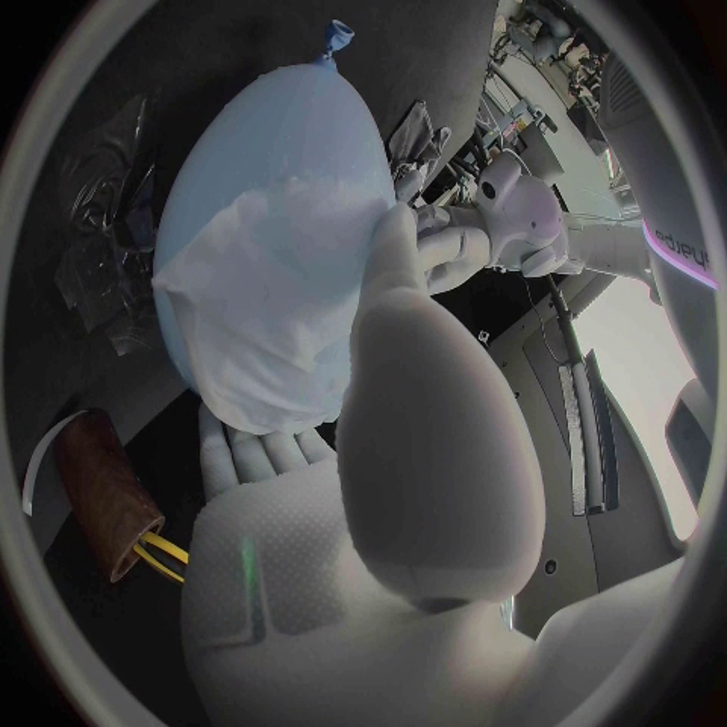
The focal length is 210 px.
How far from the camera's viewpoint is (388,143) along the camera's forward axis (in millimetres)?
229
